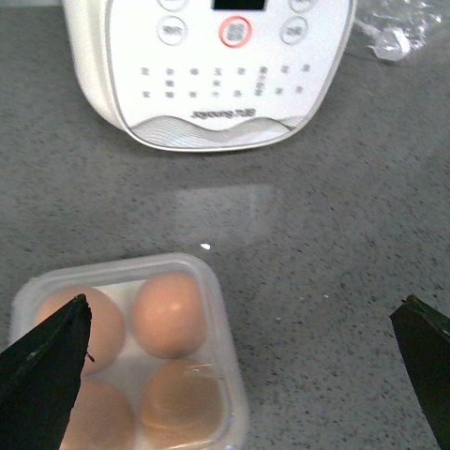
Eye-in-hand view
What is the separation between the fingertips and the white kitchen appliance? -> roughly 0.180 metres
